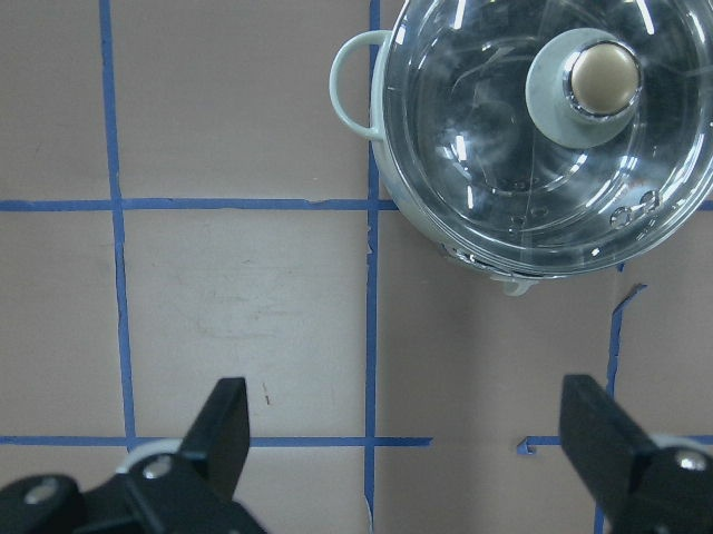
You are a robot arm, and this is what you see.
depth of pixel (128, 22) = 18.6in
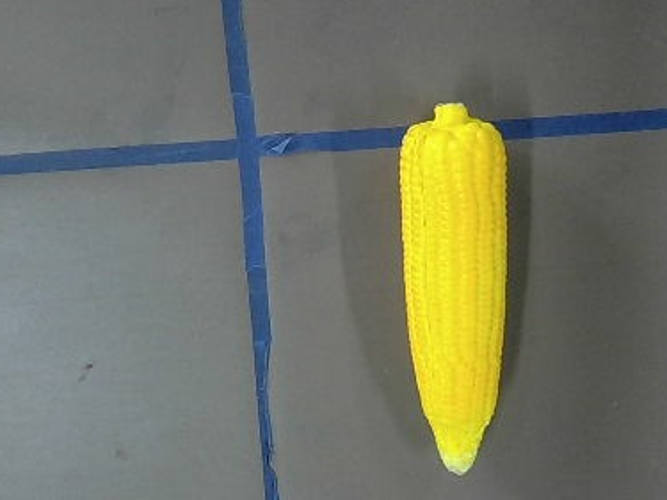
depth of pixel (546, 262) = 16.8in
